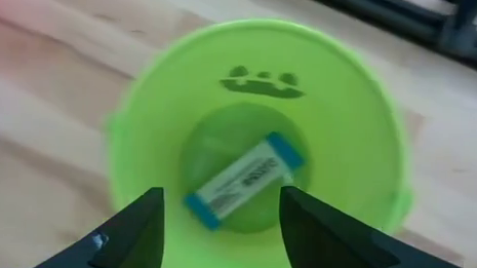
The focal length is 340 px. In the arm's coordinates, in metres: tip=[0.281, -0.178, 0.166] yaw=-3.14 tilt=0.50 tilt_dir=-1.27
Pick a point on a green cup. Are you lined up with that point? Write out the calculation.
Green cup: pixel (345, 140)
Going straight down, the gripper lands at: (246, 195)
Offset right in the image: about 0.061 m
Offset up in the image: about 0.035 m
Image right, in the arm's axes = (cos(yaw), sin(yaw)) = (cos(-3.14), sin(-3.14)) = (-1.000, -0.002)
Image up, in the arm's axes = (-sin(yaw), cos(yaw)) = (0.002, -1.000)
Move = offset right * image right + offset up * image up = 0.061 * (-1.000, -0.002) + 0.035 * (0.002, -1.000) = (-0.061, -0.035) m
Goal = tip + move = (0.281, -0.178) + (-0.061, -0.035) = (0.220, -0.213) m
Length of the move = sqrt((-0.061)^2 + (-0.035)^2) = 0.070 m
Lined up (within 0.02 m)? 0.070 >= 0.02, so no
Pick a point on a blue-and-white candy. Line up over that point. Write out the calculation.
Blue-and-white candy: pixel (243, 180)
Going straight down, the gripper lands at: (246, 195)
Offset right in the image: about -0.002 m
Offset up in the image: about 0.012 m
Image right, in the arm's axes = (cos(yaw), sin(yaw)) = (cos(-3.14), sin(-3.14)) = (-1.000, -0.002)
Image up, in the arm's axes = (-sin(yaw), cos(yaw)) = (0.002, -1.000)
Move = offset right * image right + offset up * image up = -0.002 * (-1.000, -0.002) + 0.012 * (0.002, -1.000) = (0.002, -0.012) m
Goal = tip + move = (0.281, -0.178) + (0.002, -0.012) = (0.283, -0.190) m
Length of the move = sqrt(0.002^2 + (-0.012)^2) = 0.012 m
Lined up already (within 0.02 m)? 0.012 < 0.02, so yes
